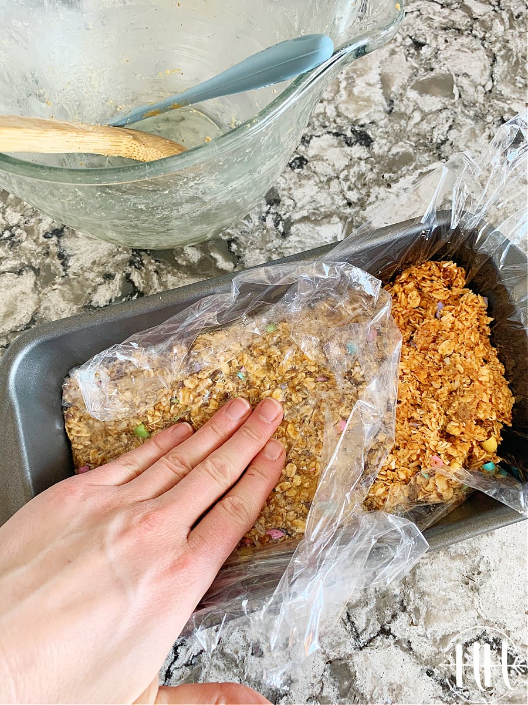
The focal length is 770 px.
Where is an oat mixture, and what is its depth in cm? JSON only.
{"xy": [327, 395], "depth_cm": 40.0}
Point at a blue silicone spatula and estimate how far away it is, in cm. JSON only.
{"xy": [243, 74], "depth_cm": 35.1}
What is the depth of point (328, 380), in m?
0.40
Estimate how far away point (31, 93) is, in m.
0.42
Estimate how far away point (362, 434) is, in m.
0.39
